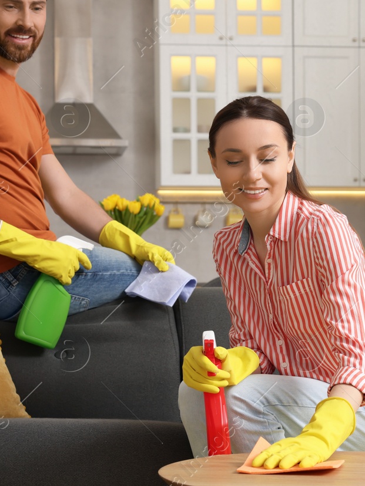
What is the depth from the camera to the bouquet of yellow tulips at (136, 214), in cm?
326.6
